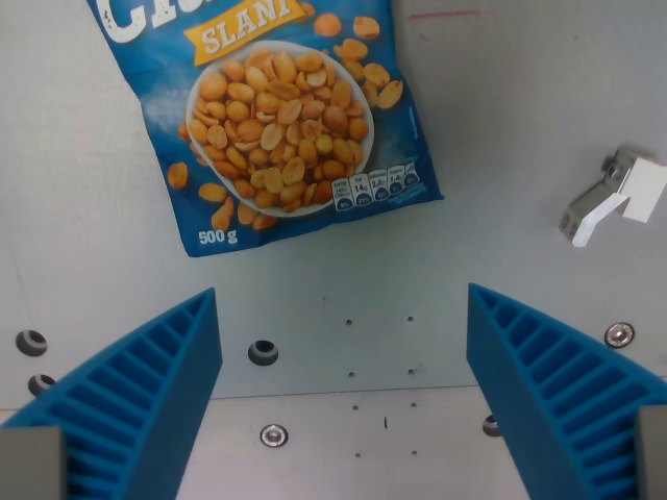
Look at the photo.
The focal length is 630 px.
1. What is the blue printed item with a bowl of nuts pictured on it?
A bag of peanuts
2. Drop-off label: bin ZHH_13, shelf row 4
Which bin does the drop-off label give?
The label gives bin ZHH_13.
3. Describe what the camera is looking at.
The camera looks down at a pale grey surface with several holes and screws in it, and a blue snack bag lies near the top. Two blue ribbed gripper fingers reach in from the lower left and lower right corners. A small metal and white part sits near the right edge.
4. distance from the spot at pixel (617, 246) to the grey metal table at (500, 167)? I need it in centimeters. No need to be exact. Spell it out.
ten centimetres
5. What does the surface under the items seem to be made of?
It seems to be made of metal.
